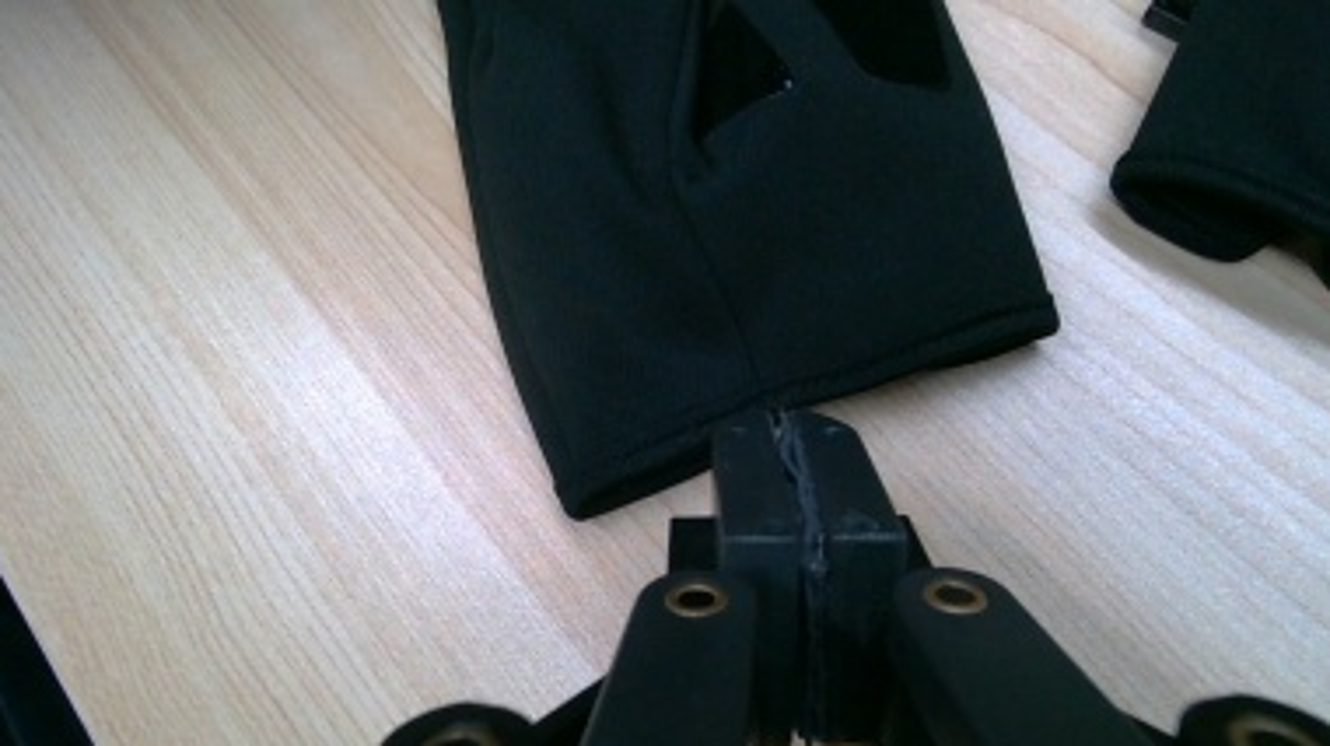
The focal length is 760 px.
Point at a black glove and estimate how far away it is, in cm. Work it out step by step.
Pixel: (757, 246)
Endpoints: (483, 269), (981, 103)
Apparent size = √((981 − 483)² + (269 − 103)²) = 525 px
Physical size ≈ 10.2 cm
Distance from the camera = focal length × physical size ÷ apparent size = 760 × 10.2 ÷ 525 = 14.8 cm
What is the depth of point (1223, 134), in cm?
12.5
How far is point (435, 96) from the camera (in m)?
0.167
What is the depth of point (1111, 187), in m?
0.136
